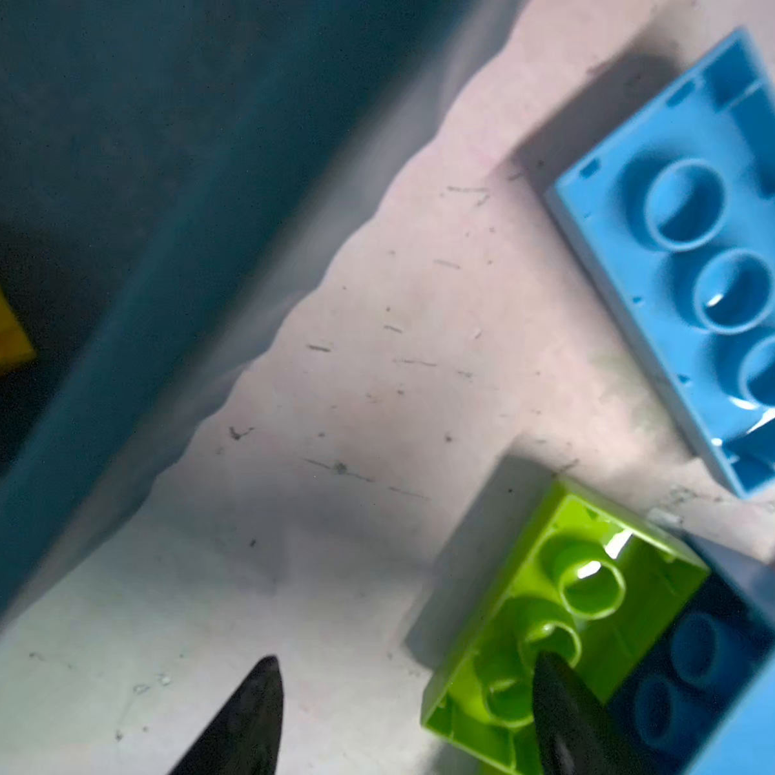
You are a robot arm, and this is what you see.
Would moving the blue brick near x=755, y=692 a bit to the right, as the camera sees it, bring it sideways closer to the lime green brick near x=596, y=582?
No
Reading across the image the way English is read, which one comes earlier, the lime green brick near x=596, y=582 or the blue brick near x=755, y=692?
The lime green brick
